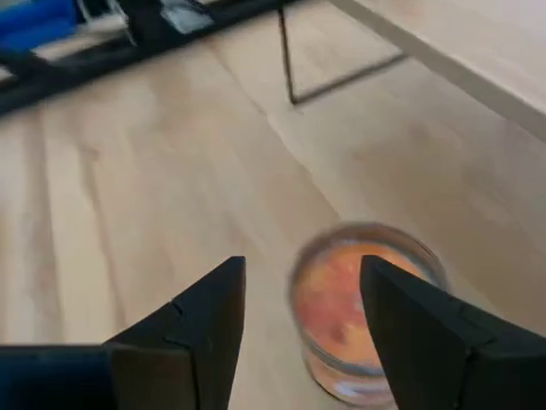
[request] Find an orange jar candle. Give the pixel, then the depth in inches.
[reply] [329, 298], 7.1 inches
